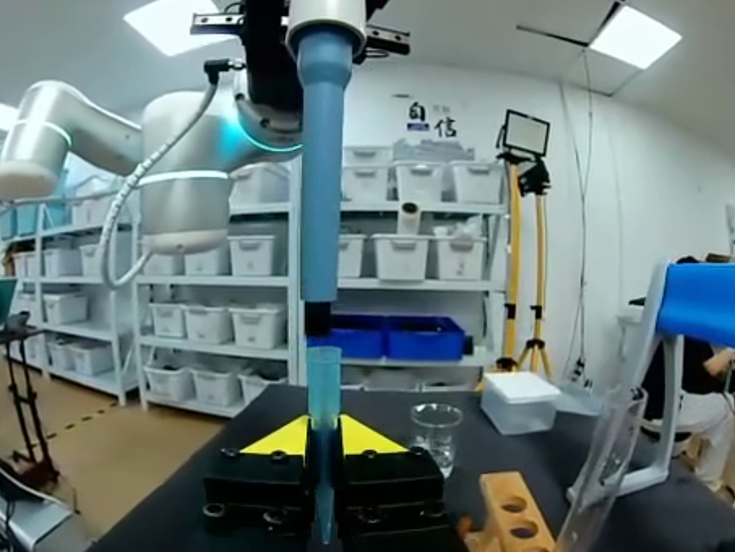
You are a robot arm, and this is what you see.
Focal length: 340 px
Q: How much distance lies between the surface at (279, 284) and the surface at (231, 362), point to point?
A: 2.3 feet
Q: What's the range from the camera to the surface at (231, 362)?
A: 6.9 feet
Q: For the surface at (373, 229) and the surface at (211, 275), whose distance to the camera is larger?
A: the surface at (373, 229)
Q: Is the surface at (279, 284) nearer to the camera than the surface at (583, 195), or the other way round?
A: the surface at (279, 284)
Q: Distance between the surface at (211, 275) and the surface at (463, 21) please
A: 7.7 feet
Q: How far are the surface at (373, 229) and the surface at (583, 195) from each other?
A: 5.5 feet
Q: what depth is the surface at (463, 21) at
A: 5.8 feet
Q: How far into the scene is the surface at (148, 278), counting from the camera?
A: 6.3 feet
